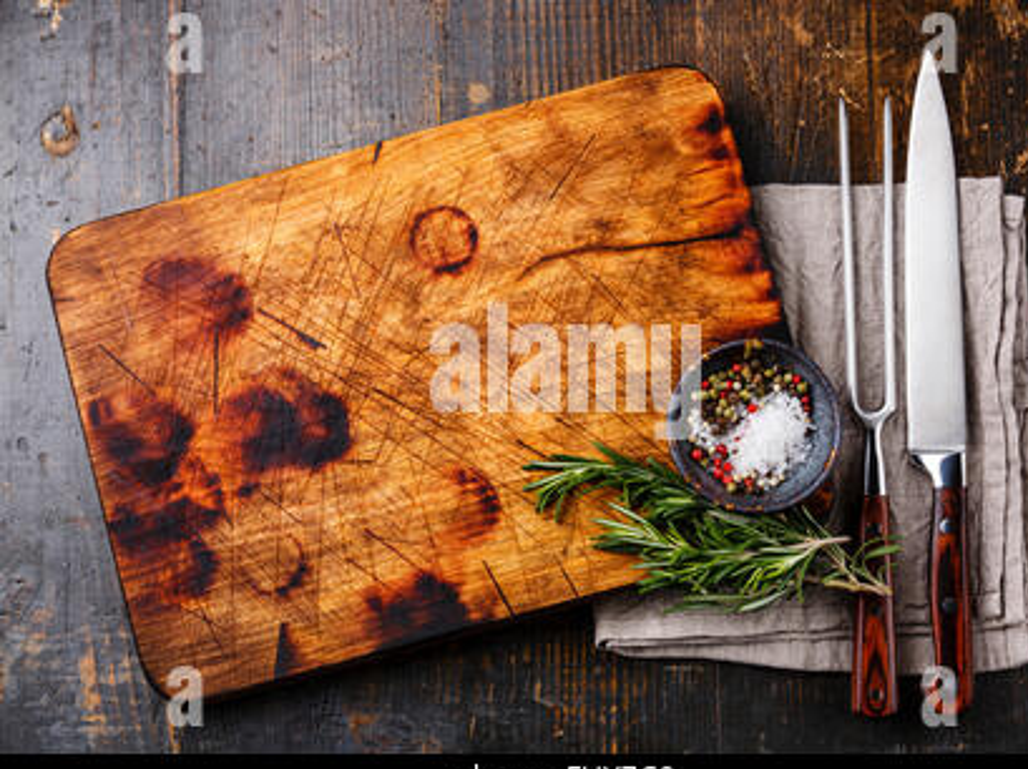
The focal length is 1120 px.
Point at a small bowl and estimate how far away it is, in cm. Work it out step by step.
Pixel: (818, 436)
Edges: (667, 425), (838, 436)
Size in the image = √((838 - 667)² + (436 - 425)²) = 171 px
True size ≈ 8.3 cm
Depth = focal length · true size / size in the image = 1120 · 8.3 / 171 = 54.4 cm
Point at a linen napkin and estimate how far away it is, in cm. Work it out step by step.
Pixel: (908, 486)
Edges: (823, 667), (989, 179)
Size in the image = √((989 - 823)² + (667 - 179)²) = 515 px
True size ≈ 26.7 cm
Depth = focal length · true size / size in the image = 1120 · 26.7 / 515 = 58.1 cm
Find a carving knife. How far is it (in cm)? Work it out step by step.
Pixel: (936, 373)
Edges: (926, 51), (956, 709)
Size in the image = √((956 - 926)² + (709 - 51)²) = 659 px
True size ≈ 33.6 cm
Depth = focal length · true size / size in the image = 1120 · 33.6 / 659 = 57.1 cm
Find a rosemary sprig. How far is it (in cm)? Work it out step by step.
Pixel: (707, 536)
Edges: (526, 468), (888, 594)
Size in the image = √((888 - 526)² + (594 - 468)²) = 383 px
True size ≈ 18.7 cm
Depth = focal length · true size / size in the image = 1120 · 18.7 / 383 = 54.7 cm
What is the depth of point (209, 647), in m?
0.572
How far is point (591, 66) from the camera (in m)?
0.629
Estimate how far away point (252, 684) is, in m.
0.571
